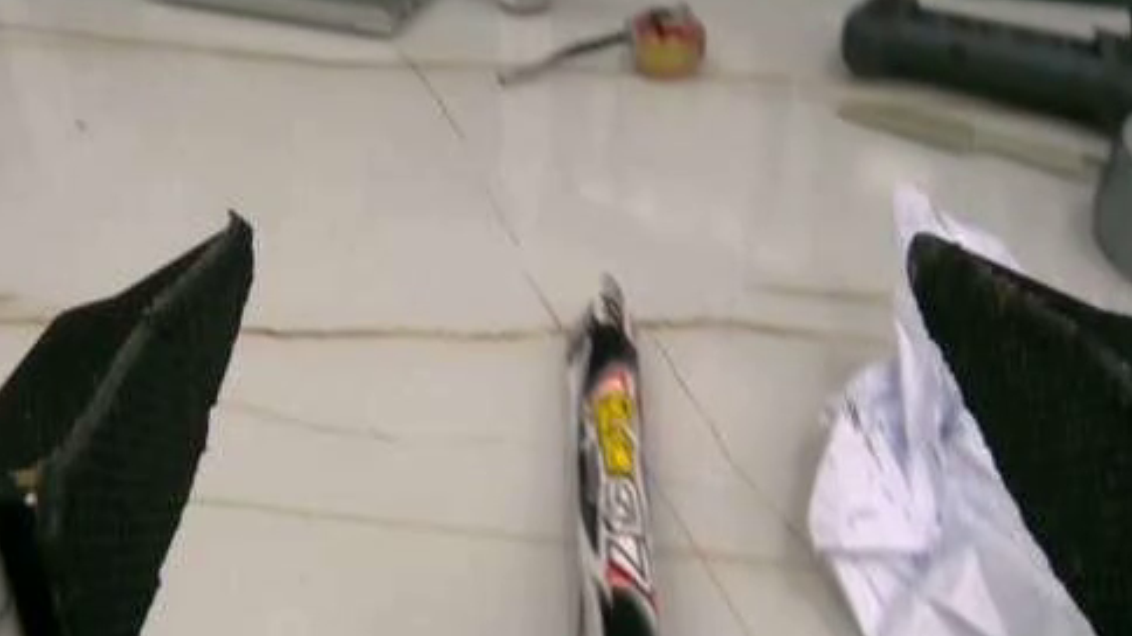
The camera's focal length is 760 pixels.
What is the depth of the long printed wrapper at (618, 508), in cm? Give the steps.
Actual size ≈ 3.0 cm
Endpoints: (573, 509), (648, 508)
Size in the image = sqrt((648 - 573)^2 + (509 - 508)^2) = 75 px
Depth = focal length * actual size / size in the image = 760 * 3.0 / 75 = 30.4 cm
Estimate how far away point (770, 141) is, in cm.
55.2
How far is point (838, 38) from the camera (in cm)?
66.6
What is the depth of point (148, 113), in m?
0.623
